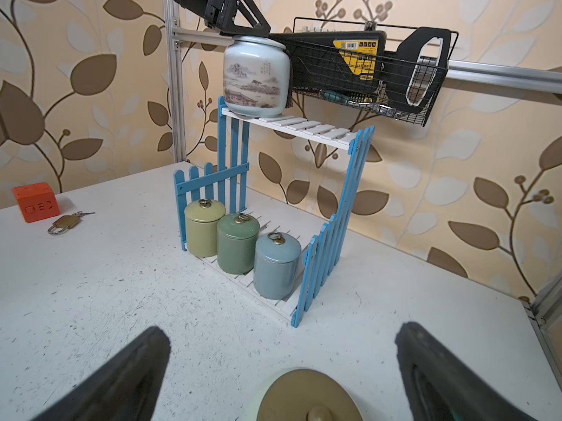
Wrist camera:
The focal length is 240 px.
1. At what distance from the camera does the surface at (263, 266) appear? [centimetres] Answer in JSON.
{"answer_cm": 39.4}
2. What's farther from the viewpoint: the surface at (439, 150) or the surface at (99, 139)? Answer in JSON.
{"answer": "surface at (99, 139)"}
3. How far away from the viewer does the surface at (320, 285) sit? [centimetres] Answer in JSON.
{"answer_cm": 48.9}
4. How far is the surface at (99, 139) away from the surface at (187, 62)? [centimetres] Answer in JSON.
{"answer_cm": 38.3}
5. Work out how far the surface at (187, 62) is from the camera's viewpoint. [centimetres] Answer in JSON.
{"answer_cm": 82.7}
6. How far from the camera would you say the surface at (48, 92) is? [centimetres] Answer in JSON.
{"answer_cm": 60.7}
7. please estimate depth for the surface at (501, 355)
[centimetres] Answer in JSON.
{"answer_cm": 41.5}
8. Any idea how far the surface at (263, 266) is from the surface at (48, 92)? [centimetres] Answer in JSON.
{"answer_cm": 72.3}
